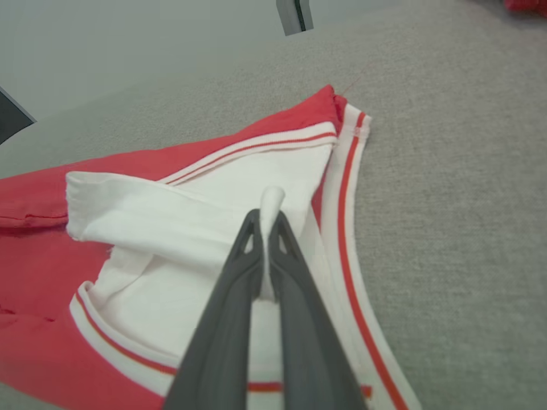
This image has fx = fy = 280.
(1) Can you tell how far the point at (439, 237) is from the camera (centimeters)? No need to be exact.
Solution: 12 centimeters.
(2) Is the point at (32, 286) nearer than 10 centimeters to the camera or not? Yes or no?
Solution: No
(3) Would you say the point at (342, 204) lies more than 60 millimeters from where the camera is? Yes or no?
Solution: Yes
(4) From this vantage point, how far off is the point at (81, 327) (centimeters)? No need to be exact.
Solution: Somewhere near 13 centimeters.
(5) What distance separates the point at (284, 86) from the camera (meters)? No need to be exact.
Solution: 0.24 meters or so.
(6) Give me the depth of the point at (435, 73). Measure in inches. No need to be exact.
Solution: The depth is 7 inches.
